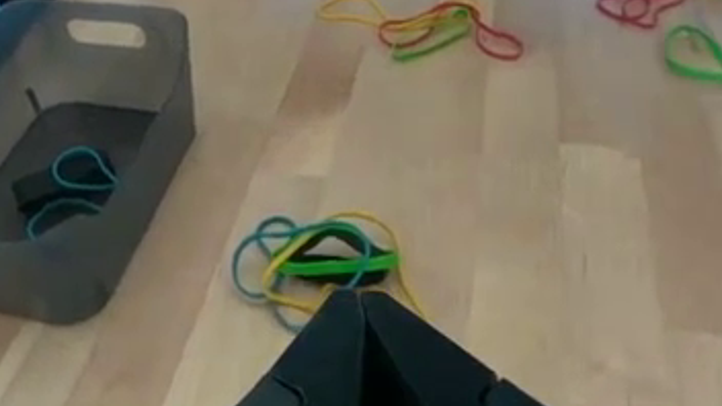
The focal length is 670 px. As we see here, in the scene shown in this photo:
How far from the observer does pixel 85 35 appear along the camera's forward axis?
0.432 m

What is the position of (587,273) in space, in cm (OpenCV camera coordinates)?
(12.1, 3.8, 37.7)

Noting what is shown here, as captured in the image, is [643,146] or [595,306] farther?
[643,146]

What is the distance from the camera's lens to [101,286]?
1.113ft

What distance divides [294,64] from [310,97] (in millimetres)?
43

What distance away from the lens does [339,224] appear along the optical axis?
0.359 m

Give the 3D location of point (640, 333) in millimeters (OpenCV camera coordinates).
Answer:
(139, 66, 353)

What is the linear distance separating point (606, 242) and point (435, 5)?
0.264m

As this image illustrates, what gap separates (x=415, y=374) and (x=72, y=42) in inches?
17.07

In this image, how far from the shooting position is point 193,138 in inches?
17.64

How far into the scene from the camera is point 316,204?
0.408 metres

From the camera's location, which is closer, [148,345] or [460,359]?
[460,359]

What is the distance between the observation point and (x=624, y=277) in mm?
376

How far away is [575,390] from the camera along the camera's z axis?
33.0 centimetres

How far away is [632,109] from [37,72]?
41.1 centimetres

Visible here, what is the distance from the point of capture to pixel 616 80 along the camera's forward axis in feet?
1.617

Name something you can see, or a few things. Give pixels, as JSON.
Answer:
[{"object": "teal band", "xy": [76, 173]}]

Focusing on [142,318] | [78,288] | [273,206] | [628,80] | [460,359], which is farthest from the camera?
[628,80]
